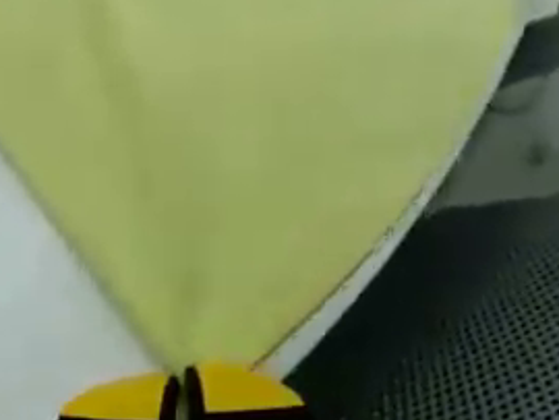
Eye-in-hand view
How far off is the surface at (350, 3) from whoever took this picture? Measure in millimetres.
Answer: About 194 millimetres
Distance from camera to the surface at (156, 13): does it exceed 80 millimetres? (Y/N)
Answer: Y
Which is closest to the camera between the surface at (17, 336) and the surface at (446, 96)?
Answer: The surface at (17, 336)
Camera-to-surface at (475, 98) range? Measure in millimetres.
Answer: About 207 millimetres
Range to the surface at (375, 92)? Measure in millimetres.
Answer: About 182 millimetres
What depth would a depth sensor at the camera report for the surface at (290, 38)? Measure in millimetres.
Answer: About 174 millimetres
